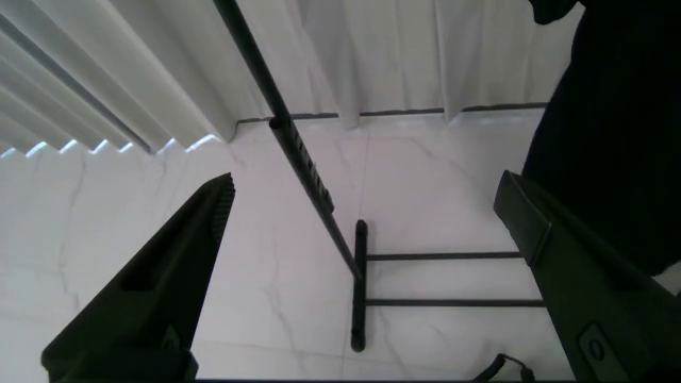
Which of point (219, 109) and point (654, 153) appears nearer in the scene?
point (654, 153)

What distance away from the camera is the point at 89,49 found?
111.5 cm

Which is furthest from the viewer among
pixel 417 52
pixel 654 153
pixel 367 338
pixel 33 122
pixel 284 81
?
pixel 33 122

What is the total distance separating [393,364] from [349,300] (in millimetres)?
215

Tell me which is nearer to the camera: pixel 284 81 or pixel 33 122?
pixel 284 81

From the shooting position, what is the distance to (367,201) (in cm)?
122.0

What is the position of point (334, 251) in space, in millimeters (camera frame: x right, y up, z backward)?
(-10, -189, -1147)

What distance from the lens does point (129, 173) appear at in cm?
153.0

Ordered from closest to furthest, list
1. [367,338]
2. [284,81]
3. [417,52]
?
[367,338] < [417,52] < [284,81]

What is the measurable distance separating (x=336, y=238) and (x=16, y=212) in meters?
1.663

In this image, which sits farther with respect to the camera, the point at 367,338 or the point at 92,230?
the point at 92,230

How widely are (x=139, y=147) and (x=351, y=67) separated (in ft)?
3.358

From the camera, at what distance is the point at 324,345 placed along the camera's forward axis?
3.307 feet

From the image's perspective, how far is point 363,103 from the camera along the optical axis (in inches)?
53.57

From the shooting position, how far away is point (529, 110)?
1.262m

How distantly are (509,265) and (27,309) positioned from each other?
1719 millimetres

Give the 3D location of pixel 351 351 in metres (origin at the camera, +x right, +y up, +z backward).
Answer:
(0.040, -0.448, -0.983)

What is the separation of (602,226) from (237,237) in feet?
3.473

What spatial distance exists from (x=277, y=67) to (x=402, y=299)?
91.1cm

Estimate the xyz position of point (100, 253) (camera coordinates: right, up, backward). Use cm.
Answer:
(-93.3, -23.2, -134.7)

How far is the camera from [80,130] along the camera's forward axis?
1586 mm

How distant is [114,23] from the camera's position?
3.473 ft

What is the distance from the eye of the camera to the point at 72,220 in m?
1.464
